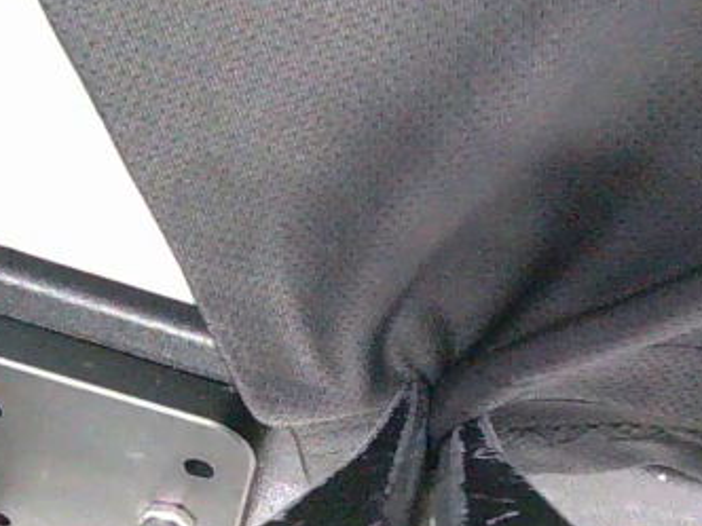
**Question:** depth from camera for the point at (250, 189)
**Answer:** approx. 12.3 cm

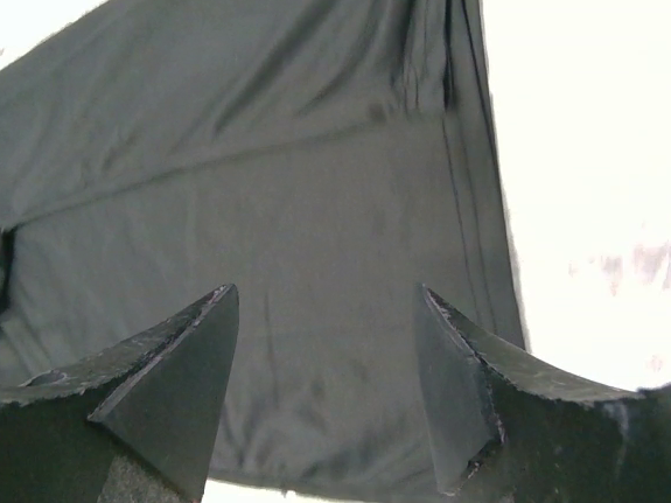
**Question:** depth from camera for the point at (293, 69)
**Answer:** approx. 23.3 cm

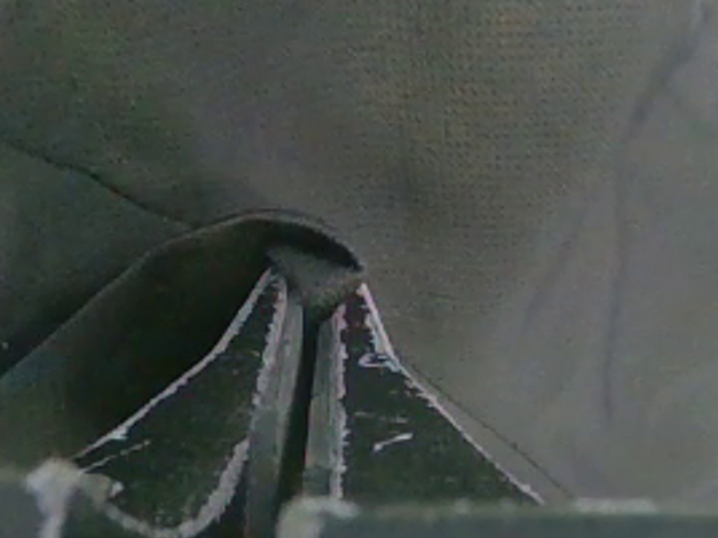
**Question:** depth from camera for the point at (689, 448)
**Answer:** approx. 25.4 cm

